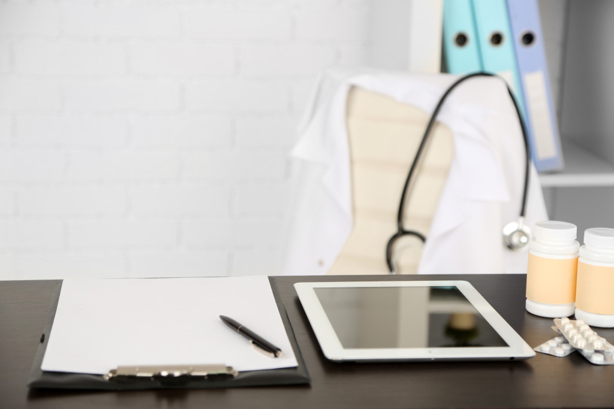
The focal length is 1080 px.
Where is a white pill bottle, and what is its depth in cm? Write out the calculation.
Location: (552, 269)
Opposite edges: (549, 317), (556, 221)
Apparent size = √((556 − 549)² + (317 − 221)²) = 96 px
Real size ≈ 9.2 cm
Depth = focal length × real size ÷ apparent size = 1080 × 9.2 ÷ 96 = 103.5 cm
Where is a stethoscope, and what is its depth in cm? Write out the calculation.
Location: (511, 230)
Opposite edges: (394, 273), (503, 79)
Apparent size = √((503 − 394)² + (273 − 79)²) = 223 px
Real size ≈ 33.9 cm
Depth = focal length × real size ÷ apparent size = 1080 × 33.9 ÷ 223 = 164.2 cm
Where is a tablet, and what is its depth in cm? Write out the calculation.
Location: (408, 321)
Opposite edges: (305, 310), (533, 351)
Apparent size = √((533 − 305)² + (351 − 310)²) = 232 px
Real size ≈ 21.5 cm
Depth = focal length × real size ÷ apparent size = 1080 × 21.5 ÷ 232 = 100.1 cm
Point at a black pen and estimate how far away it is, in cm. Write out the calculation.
Location: (252, 336)
Opposite edges: (220, 315), (280, 356)
Apparent size = √((280 − 220)² + (356 − 315)²) = 73 px
Real size ≈ 6.4 cm
Depth = focal length × real size ÷ apparent size = 1080 × 6.4 ÷ 73 = 94.7 cm
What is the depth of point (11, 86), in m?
2.252
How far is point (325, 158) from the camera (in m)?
1.776
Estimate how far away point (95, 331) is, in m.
0.965
